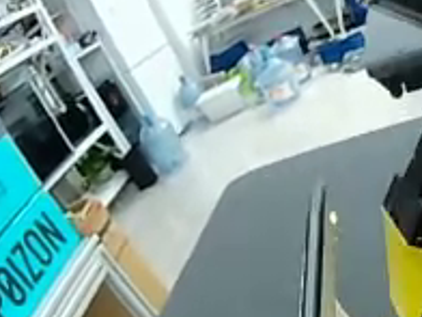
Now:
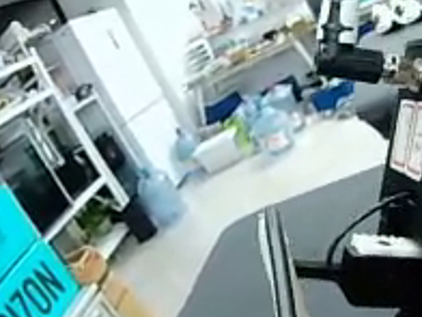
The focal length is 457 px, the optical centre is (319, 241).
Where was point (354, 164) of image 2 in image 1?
[359, 119]
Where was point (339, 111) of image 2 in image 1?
[345, 64]
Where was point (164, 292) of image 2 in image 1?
[165, 241]
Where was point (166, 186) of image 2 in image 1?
[168, 134]
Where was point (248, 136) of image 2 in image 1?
[253, 86]
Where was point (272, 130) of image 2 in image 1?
[277, 81]
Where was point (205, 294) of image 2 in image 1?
[210, 249]
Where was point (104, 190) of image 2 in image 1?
[105, 137]
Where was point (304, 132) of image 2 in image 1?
[310, 84]
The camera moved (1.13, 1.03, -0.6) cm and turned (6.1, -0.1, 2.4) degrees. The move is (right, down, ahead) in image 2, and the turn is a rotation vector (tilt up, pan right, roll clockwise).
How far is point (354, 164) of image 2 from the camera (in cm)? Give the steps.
Same point in image 1: (359, 119)
Lens distortion: small
Without the rotation = (359, 119) rotated by (-6.1, 0.1, -2.4) degrees = (355, 168)
Disparity in y = 168 - 164 = 4 px, too small to triangulate
Estimated depth ≈ 317.9 cm
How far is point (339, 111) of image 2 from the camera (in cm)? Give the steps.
Same point in image 1: (345, 64)
Lens distortion: too large to triangulate
Estimated depth ≈ 413.7 cm
